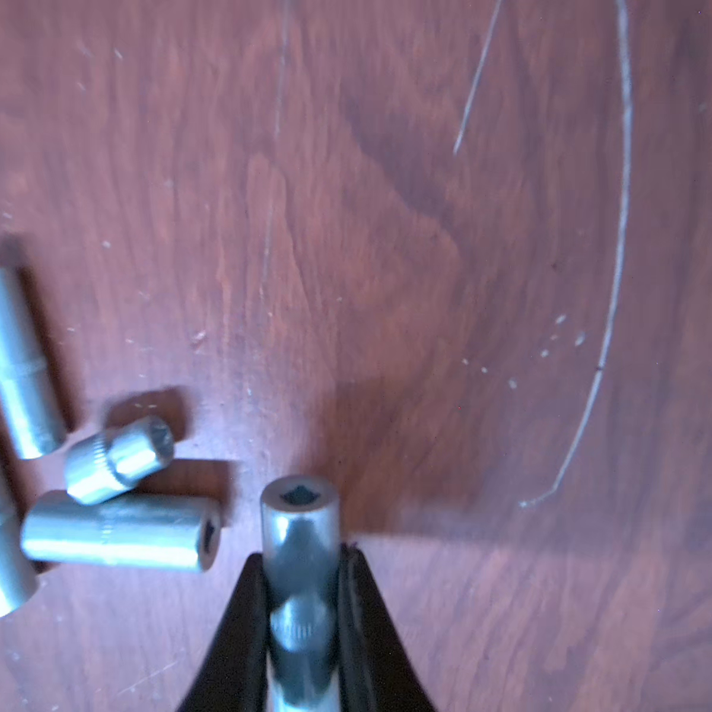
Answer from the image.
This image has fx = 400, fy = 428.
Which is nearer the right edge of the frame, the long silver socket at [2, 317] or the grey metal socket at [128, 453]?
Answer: the grey metal socket
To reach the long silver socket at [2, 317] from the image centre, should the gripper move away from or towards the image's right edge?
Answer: away from
